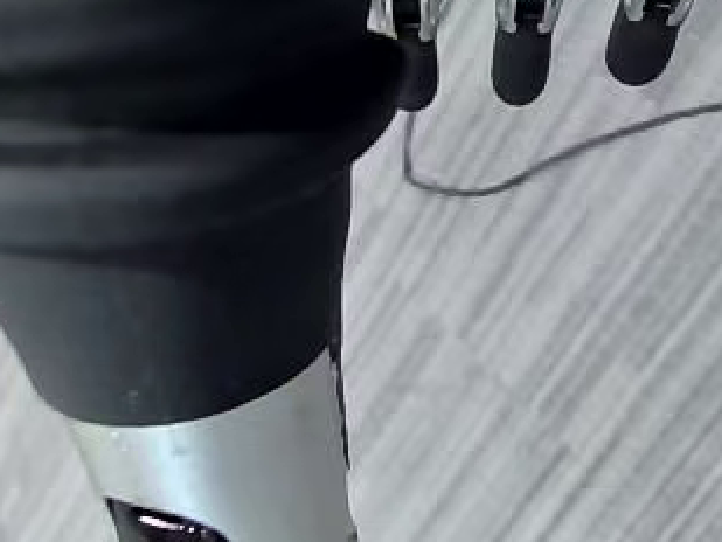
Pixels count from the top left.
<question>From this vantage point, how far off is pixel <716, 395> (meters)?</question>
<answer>0.607 m</answer>
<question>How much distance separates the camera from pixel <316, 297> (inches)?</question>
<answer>3.0 in</answer>
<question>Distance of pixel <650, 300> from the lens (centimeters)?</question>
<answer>65.4 cm</answer>
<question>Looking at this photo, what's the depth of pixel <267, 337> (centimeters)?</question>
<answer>7.3 cm</answer>
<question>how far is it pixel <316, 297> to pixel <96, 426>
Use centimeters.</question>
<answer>2.7 cm</answer>
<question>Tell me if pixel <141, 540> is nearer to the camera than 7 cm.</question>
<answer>Nope</answer>
